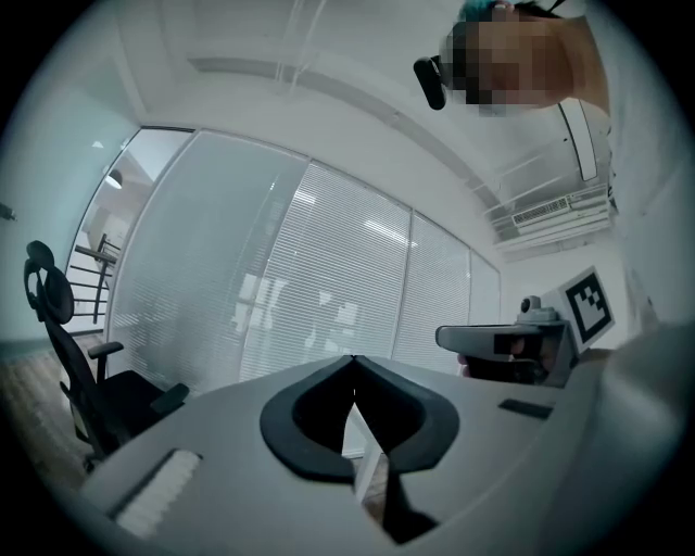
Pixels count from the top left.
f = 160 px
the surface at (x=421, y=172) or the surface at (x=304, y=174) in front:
the surface at (x=304, y=174)
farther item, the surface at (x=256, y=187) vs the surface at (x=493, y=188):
the surface at (x=493, y=188)
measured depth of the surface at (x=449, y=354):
1.47m
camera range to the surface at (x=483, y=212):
2.30m
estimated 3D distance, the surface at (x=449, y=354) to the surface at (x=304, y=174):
2.18m
